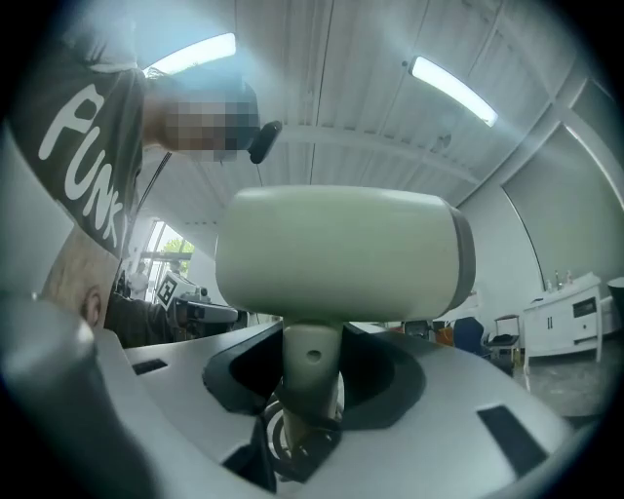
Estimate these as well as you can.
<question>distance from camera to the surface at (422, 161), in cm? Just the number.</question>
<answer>147.5</answer>
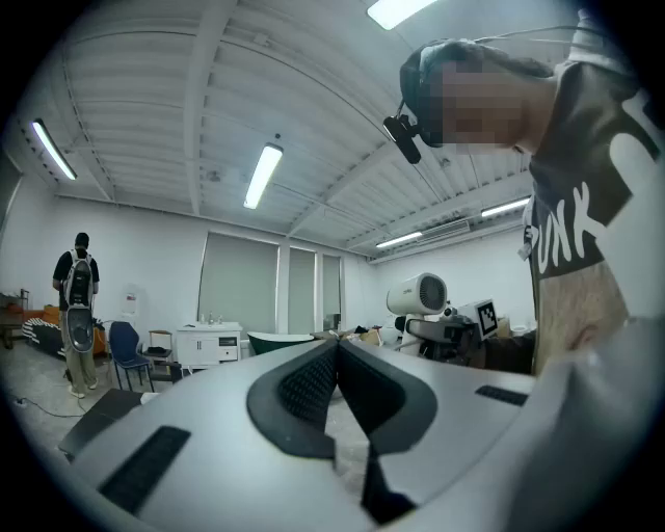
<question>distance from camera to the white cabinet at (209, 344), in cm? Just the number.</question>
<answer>193.4</answer>
